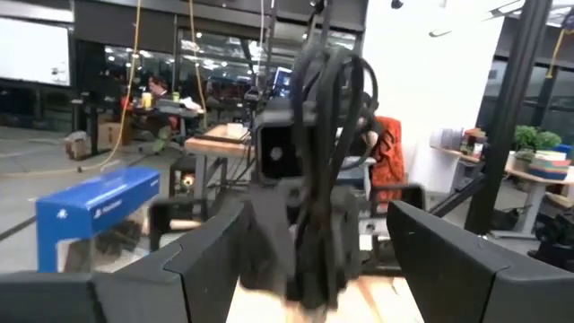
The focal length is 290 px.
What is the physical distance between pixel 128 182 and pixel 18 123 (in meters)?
5.062

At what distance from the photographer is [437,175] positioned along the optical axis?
149.45 inches

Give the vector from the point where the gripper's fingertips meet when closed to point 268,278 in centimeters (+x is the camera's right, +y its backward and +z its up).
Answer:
(-2.1, -4.3, -4.1)

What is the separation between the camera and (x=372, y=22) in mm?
3916

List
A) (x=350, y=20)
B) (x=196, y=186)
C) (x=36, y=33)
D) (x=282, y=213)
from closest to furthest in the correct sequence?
(x=282, y=213) < (x=196, y=186) < (x=36, y=33) < (x=350, y=20)

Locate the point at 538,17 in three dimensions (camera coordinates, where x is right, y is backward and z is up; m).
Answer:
(0.440, -0.510, 0.260)

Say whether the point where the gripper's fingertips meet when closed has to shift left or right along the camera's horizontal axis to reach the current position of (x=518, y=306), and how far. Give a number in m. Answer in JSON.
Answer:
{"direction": "right", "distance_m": 0.032}

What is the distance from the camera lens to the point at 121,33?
355.4 cm

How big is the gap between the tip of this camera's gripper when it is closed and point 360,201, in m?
0.070

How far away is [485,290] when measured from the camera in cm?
6.1

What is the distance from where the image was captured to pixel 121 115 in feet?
11.420

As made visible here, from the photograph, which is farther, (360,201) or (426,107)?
(426,107)

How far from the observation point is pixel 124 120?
3565 millimetres

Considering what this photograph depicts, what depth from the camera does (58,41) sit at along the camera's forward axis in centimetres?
347.2

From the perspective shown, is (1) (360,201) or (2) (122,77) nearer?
(1) (360,201)

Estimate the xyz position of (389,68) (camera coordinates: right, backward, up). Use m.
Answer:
(1.326, -3.844, 1.271)

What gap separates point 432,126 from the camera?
3719 millimetres

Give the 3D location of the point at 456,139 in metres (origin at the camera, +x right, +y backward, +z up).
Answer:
(2.062, -3.582, 0.309)

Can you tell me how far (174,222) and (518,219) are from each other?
3.776m

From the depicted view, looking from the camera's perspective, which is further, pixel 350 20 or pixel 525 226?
pixel 350 20

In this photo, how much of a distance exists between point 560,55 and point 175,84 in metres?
5.718

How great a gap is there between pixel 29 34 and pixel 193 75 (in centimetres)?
188.7

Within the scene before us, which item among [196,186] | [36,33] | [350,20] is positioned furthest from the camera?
[350,20]

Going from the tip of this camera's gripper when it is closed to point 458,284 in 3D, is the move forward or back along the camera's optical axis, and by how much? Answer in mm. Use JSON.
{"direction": "back", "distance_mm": 41}

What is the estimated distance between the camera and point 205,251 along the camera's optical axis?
0.068 meters

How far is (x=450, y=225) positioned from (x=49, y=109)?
524.8 centimetres

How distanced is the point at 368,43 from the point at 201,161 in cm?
316.1
